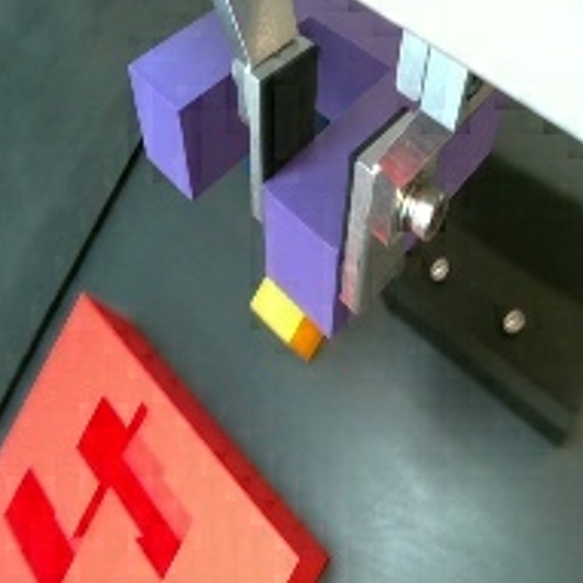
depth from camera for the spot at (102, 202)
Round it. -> 45 centimetres
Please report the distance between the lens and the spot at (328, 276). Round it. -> 15 centimetres
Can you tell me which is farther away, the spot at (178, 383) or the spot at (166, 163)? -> the spot at (178, 383)
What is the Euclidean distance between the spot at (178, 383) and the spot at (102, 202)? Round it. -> 18 centimetres
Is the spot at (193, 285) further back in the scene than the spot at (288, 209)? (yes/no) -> yes
